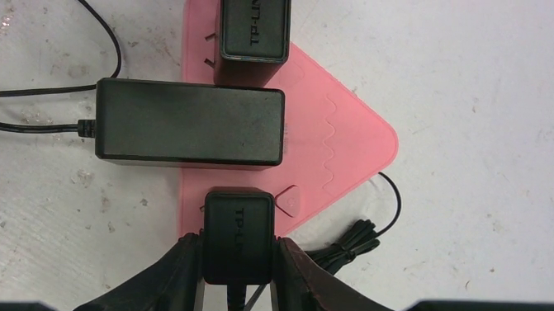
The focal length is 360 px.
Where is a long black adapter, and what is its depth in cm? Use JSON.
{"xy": [175, 124], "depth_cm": 13.4}
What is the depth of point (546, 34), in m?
0.30
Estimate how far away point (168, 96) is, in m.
0.13
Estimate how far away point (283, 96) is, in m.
0.14
